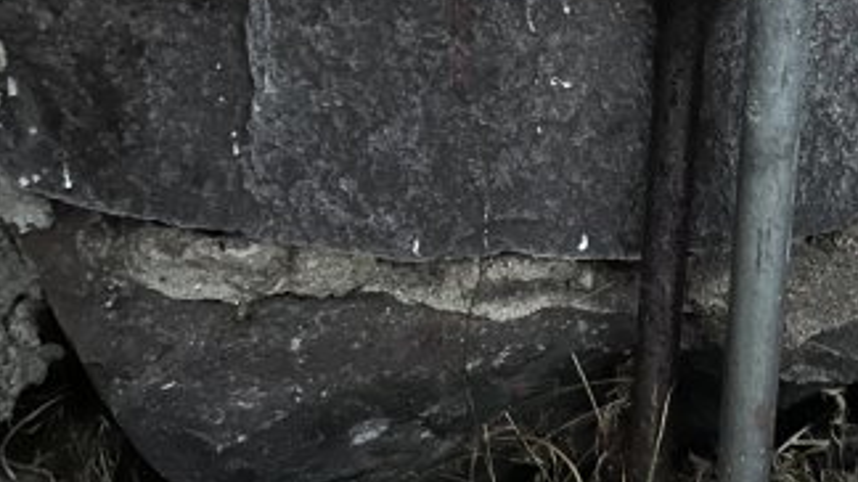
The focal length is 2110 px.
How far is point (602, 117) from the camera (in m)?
1.07
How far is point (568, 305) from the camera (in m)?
1.12
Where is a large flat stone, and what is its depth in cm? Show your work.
Pixel: (324, 364)
Endpoints: (75, 342), (620, 353)
Apparent span = sqrt((620 - 75)^2 + (353 - 342)^2) = 545 px
Physical span ≈ 28.7 cm
Distance from the camera = focal length * physical span / apparent span = 2110 * 28.7 / 545 = 111.1 cm
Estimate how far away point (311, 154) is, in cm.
105.1
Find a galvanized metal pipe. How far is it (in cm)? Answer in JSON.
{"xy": [766, 173], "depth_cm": 102.7}
